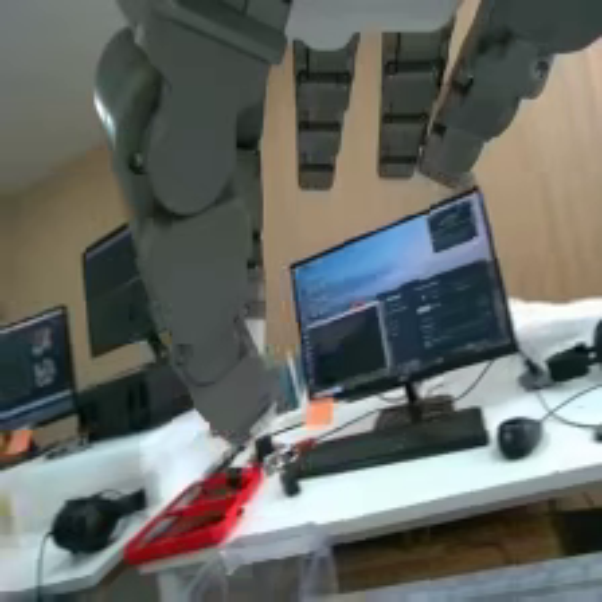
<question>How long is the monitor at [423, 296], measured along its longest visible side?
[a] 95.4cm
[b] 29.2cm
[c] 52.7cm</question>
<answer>[c]</answer>
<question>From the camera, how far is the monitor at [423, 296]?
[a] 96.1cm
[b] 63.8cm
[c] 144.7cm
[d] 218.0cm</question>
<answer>[a]</answer>
